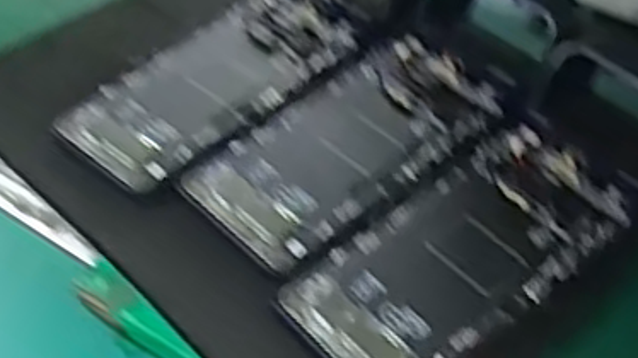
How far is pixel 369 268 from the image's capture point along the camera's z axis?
16.75 inches

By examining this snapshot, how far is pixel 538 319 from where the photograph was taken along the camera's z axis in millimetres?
408

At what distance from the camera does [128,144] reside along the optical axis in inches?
19.13

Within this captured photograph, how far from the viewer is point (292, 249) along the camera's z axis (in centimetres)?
43.3

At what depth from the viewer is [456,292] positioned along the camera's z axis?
413mm

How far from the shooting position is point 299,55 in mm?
520

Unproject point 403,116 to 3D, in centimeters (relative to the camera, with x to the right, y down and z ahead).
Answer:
(4.2, -3.1, 48.5)

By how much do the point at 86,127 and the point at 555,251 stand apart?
239 millimetres

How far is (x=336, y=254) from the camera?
430mm

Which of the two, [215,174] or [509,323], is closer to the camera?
[509,323]

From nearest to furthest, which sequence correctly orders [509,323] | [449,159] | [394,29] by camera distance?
[509,323], [449,159], [394,29]

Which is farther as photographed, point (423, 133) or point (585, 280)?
point (423, 133)

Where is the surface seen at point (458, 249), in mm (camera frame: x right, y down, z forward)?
(61, 31, 428)

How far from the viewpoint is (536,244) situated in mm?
425

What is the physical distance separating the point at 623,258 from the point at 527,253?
4.7 centimetres

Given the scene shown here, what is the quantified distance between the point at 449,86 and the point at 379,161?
6.5cm

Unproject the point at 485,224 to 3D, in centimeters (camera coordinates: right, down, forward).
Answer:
(7.5, 2.0, 43.7)

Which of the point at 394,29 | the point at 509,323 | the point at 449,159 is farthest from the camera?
the point at 394,29

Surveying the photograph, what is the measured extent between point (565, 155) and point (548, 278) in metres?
0.072

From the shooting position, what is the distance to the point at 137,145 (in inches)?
19.04

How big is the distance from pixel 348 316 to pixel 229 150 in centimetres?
11.3

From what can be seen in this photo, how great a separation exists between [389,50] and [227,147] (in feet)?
0.349
